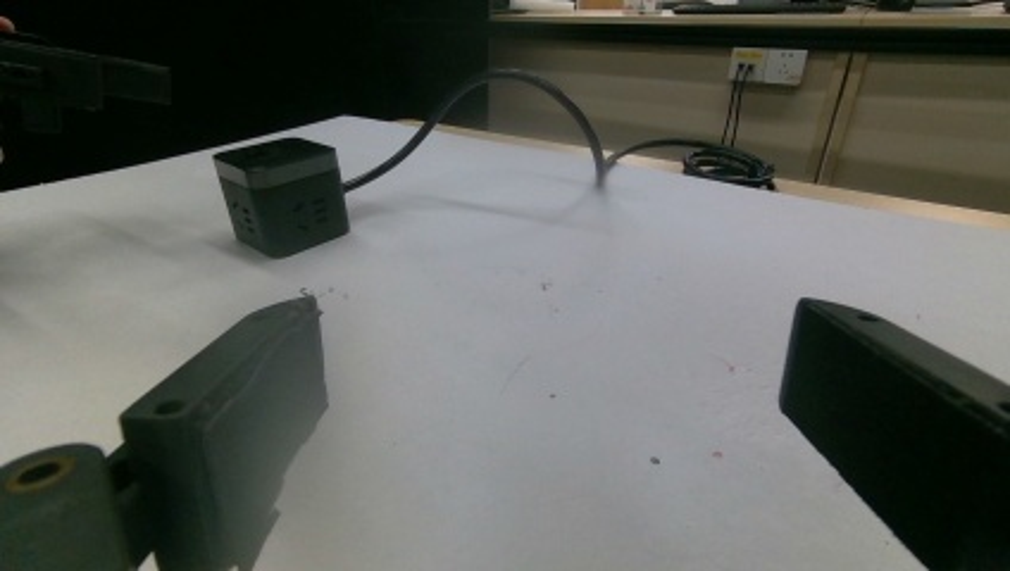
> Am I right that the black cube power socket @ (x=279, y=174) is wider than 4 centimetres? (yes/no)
yes
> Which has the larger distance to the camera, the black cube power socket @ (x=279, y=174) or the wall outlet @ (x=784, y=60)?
the wall outlet
